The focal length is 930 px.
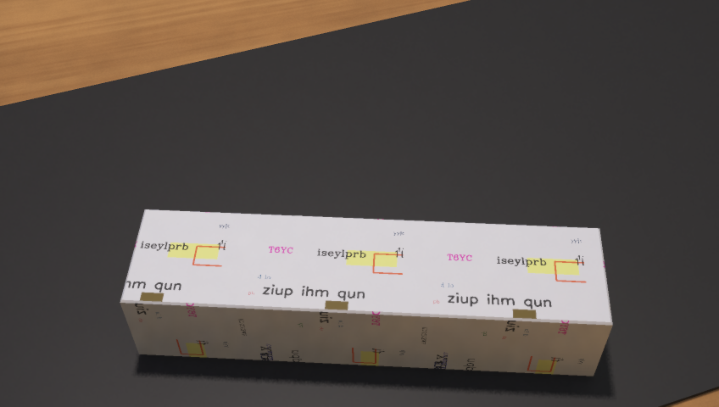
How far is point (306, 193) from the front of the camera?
0.44 meters

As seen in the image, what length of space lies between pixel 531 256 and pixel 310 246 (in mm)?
87

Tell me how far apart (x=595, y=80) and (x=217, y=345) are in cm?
24.7

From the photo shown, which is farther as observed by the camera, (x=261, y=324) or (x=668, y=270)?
(x=668, y=270)

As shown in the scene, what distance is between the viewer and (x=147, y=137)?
46.4 centimetres

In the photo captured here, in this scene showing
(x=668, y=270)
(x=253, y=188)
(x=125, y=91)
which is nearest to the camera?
(x=668, y=270)

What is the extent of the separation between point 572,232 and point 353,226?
0.289ft

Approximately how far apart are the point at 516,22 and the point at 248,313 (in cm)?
25.4

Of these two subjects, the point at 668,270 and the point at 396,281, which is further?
the point at 668,270

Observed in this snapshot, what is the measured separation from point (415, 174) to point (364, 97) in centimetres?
5.8

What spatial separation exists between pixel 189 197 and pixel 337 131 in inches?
3.22

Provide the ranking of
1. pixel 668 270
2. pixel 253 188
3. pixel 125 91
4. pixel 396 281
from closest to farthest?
pixel 396 281 < pixel 668 270 < pixel 253 188 < pixel 125 91

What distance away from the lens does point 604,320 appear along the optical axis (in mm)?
347

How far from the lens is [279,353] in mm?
377

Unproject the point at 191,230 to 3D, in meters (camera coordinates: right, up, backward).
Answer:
(-0.068, -0.011, -0.375)

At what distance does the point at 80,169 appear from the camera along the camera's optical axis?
451 mm

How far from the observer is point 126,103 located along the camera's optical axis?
1.574 ft

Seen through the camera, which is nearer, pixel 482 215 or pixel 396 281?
pixel 396 281

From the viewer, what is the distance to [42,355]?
38.5 centimetres

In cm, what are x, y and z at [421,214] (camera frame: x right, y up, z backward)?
(2.9, -0.5, -43.1)

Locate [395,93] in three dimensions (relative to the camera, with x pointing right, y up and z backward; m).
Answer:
(0.019, 0.057, -0.483)

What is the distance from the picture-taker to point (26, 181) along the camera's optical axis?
0.45 metres

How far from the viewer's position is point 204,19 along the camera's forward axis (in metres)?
0.53
